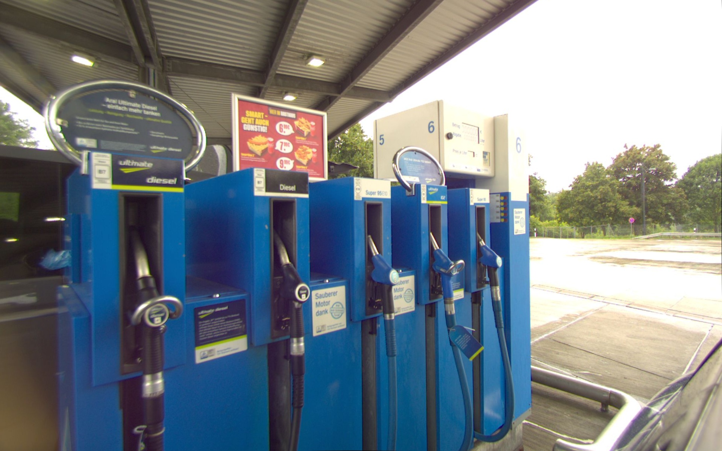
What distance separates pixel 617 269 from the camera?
40.3 feet

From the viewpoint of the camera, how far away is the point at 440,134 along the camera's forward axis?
187cm

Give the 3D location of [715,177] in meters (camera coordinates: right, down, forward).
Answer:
(45.91, -5.38, 47.67)

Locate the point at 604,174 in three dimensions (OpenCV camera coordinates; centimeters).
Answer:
(3339, -604, 5029)

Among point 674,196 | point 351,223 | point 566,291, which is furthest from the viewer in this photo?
point 674,196

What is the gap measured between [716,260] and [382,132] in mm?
20314

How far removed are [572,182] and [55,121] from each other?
188 ft

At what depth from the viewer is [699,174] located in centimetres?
4959

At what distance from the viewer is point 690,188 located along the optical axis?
167ft

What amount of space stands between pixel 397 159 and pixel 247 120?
2.59 feet

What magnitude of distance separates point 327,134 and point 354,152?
147 millimetres

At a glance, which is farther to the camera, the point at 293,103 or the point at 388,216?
the point at 388,216

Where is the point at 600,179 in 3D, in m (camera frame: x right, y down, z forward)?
(32.80, -5.42, 50.03)

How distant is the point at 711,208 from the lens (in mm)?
47851

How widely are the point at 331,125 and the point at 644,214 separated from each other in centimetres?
6095

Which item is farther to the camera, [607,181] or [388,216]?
[607,181]

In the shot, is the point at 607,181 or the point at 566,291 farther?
the point at 607,181

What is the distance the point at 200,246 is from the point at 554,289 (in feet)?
27.7

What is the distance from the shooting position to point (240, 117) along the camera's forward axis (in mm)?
1441

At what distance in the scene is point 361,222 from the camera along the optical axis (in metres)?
1.93

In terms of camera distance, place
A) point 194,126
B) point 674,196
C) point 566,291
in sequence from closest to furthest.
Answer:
point 194,126
point 566,291
point 674,196

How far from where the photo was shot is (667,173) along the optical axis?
47876 millimetres

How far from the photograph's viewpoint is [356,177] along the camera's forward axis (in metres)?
1.56
